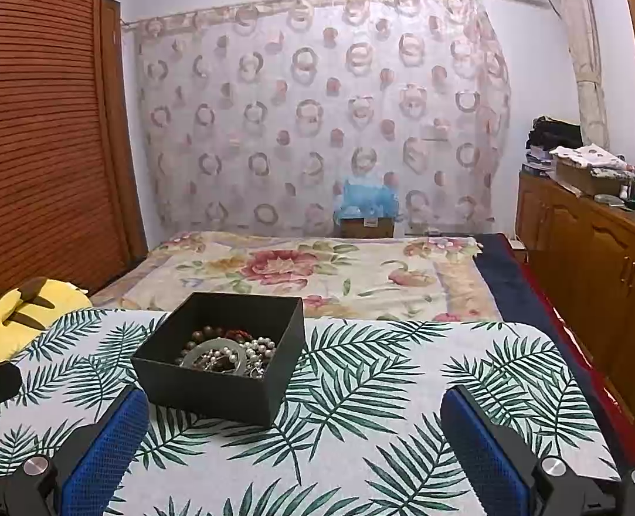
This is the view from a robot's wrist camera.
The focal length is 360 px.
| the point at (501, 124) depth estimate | 1869 mm |
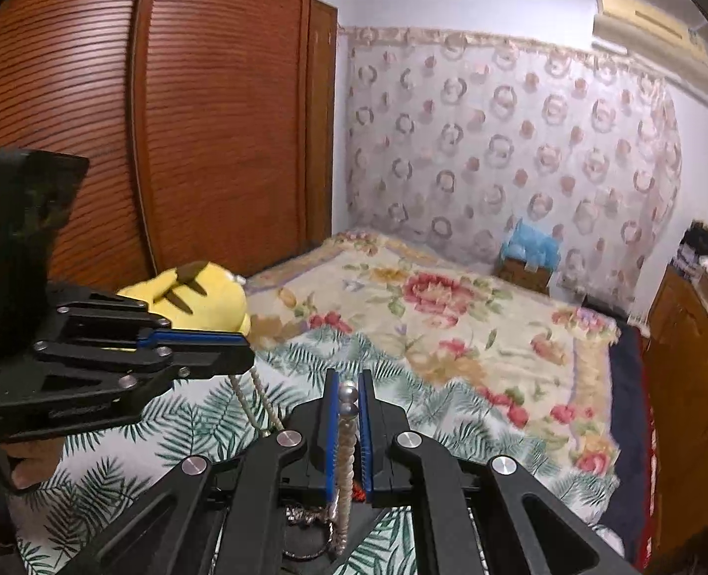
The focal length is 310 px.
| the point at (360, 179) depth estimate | 2158 mm |
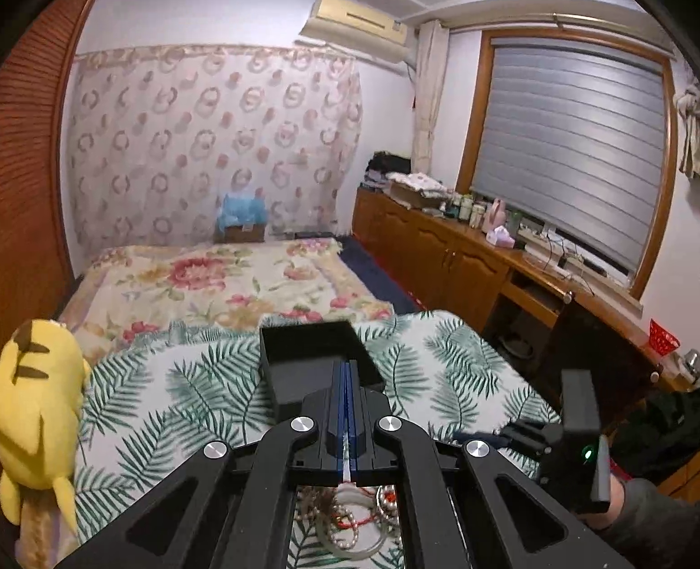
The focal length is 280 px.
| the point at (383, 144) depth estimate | 2223 mm |
